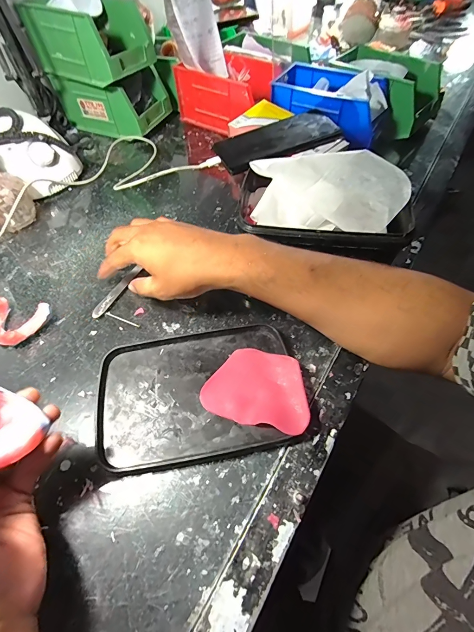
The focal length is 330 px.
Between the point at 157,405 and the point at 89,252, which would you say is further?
the point at 89,252

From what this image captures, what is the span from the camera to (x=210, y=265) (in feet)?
0.95

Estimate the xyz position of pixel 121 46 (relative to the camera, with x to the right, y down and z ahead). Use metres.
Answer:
(-0.190, -0.442, 0.535)

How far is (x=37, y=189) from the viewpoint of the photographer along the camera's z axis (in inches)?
18.37

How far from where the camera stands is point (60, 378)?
0.32 meters

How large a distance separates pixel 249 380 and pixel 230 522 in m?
0.11

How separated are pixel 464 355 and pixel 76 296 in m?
0.40

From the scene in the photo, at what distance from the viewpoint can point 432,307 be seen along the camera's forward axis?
27.3 cm

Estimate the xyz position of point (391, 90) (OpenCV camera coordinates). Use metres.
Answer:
(0.237, -0.345, 0.499)

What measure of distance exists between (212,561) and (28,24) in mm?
732

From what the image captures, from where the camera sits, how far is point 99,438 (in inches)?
11.04

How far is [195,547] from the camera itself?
242 mm

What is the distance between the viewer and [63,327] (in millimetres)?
357

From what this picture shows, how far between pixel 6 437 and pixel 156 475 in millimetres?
113

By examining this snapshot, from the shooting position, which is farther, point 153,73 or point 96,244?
point 153,73

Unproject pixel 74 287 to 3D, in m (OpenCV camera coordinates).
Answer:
(-0.194, -0.033, 0.389)

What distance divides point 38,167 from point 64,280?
19.1cm

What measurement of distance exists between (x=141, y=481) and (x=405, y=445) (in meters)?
0.42

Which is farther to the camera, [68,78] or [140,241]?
[68,78]

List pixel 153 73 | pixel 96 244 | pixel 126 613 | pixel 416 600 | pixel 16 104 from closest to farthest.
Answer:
pixel 126 613 < pixel 416 600 < pixel 96 244 < pixel 16 104 < pixel 153 73

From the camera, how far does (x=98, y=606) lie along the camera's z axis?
0.22 m

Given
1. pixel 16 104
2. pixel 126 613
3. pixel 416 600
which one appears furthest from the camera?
pixel 16 104

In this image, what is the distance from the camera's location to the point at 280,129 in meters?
0.45
